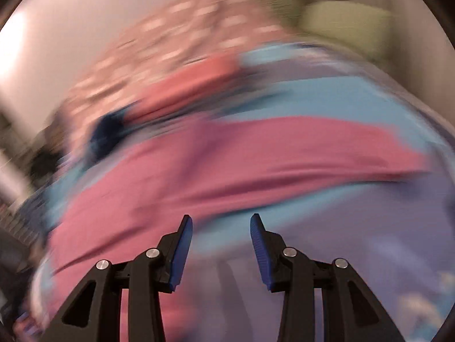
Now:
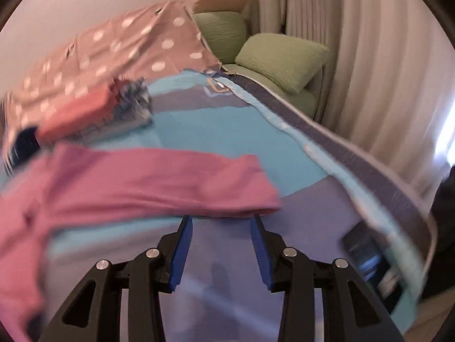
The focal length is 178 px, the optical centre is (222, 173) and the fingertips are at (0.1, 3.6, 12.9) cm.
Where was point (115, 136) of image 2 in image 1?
[234, 108]
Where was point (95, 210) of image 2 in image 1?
[260, 188]
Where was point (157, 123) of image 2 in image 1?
[271, 94]
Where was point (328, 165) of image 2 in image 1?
[426, 132]
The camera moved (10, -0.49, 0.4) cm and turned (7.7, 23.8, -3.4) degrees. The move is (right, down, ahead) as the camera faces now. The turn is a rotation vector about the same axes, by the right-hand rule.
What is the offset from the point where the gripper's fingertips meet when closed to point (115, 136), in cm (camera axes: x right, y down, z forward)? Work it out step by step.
In image 1: (234, 108)
Lens distortion: too large to triangulate
Depth by eye ≈ 26.0 cm
Right of the camera ≈ -18.5 cm
Down from the camera ≈ -6.5 cm
Offset = (right, down, depth) - fingertips = (-18.5, -6.5, 26.0) - (0.1, 3.6, 12.9) = (-18.6, -10.1, 13.1) cm
Between the fingers? no
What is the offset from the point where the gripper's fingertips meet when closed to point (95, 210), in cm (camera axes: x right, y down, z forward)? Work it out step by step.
In image 1: (260, 188)
Lens distortion: too large to triangulate
Depth by eye ≈ 15.0 cm
Right of the camera ≈ -13.4 cm
Down from the camera ≈ 3.9 cm
Offset = (right, down, depth) - fingertips = (-13.4, 3.9, 15.0) - (0.1, 3.6, 12.9) = (-13.5, 0.3, 2.1) cm
Between the fingers? no
